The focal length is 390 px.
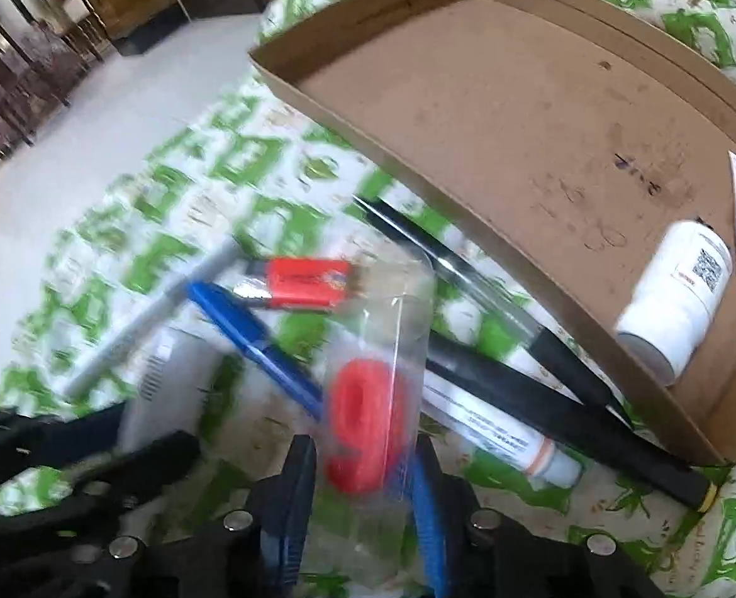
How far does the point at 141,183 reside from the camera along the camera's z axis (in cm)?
21.7

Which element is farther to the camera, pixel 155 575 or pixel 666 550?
pixel 666 550

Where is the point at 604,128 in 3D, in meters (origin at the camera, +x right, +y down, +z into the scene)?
(0.124, -0.094, 0.163)

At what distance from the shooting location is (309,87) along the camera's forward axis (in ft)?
0.727

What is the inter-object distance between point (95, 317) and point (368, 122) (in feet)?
0.601

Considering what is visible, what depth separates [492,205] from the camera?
0.523ft

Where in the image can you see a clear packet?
(369, 398)

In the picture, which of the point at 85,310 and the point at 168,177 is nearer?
the point at 85,310

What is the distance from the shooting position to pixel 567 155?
0.528 ft

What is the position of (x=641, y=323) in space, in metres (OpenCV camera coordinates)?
(0.091, 0.005, 0.105)

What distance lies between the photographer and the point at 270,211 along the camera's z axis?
180 millimetres

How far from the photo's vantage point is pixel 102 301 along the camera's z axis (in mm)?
178

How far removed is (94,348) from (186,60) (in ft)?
6.510

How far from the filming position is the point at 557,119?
0.561ft

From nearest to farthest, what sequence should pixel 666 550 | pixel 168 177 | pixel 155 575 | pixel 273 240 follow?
pixel 155 575
pixel 666 550
pixel 273 240
pixel 168 177

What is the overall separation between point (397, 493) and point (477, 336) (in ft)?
0.219

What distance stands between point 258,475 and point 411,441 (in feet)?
0.215

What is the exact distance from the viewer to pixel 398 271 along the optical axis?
150mm
